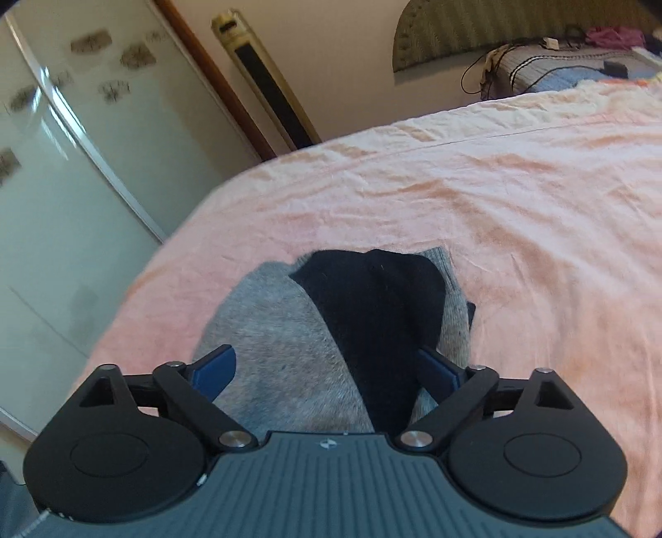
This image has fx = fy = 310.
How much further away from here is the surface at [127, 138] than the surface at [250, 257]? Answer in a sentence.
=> The distance from the camera to the surface at [127, 138] exceeds that to the surface at [250, 257] by 41.8 cm.
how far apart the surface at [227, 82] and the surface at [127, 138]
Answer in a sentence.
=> From the surface at [227, 82] to the surface at [127, 138] it is 61.9 cm.
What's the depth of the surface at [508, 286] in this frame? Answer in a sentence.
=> From where the picture was taken, the surface at [508, 286] is about 18.5 cm away.
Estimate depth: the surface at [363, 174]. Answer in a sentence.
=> The image puts the surface at [363, 174] at a depth of 39.7 cm.
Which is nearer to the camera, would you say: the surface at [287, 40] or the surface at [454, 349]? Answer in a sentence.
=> Of the surface at [287, 40] and the surface at [454, 349], the lower depth value goes to the surface at [454, 349].
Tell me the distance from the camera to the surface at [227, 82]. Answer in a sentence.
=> The surface at [227, 82] lies at roughly 118.3 cm from the camera.
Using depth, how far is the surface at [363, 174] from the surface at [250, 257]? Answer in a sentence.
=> The distance separating the surface at [363, 174] and the surface at [250, 257] is roughly 18.5 cm.
